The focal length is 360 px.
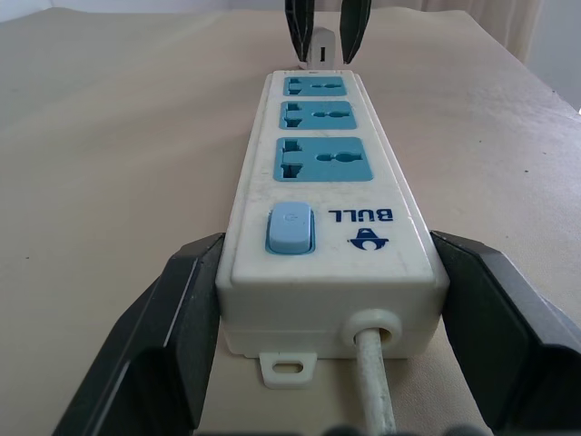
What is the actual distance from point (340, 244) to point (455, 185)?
0.112m

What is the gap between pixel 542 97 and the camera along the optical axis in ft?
0.869

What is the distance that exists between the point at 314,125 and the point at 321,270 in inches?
3.24

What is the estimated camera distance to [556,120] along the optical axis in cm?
23.4

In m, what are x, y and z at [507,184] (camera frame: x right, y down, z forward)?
(0.108, -0.017, 0.177)

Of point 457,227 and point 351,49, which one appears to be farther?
point 351,49

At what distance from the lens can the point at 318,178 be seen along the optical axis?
11.6 centimetres

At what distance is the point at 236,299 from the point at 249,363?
1.02 inches

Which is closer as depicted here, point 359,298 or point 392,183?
point 359,298

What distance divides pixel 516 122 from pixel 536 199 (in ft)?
0.307

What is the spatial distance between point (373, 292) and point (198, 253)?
41mm

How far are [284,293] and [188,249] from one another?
25 mm

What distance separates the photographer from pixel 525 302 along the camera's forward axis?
0.063m

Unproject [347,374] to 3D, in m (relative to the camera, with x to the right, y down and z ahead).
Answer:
(0.015, 0.042, 0.097)

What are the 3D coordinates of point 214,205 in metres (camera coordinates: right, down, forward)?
(-0.036, -0.007, 0.168)

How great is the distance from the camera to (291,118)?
15.4cm

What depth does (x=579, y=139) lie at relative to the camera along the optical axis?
0.696ft

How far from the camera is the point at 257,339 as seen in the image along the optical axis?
9.5cm

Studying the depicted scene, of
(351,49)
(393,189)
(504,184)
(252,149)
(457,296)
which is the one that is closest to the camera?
(457,296)

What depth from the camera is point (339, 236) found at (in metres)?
0.093

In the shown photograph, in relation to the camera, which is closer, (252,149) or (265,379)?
(265,379)

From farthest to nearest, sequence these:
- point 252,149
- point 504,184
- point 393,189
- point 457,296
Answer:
point 504,184, point 252,149, point 393,189, point 457,296

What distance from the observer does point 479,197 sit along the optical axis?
0.553 feet
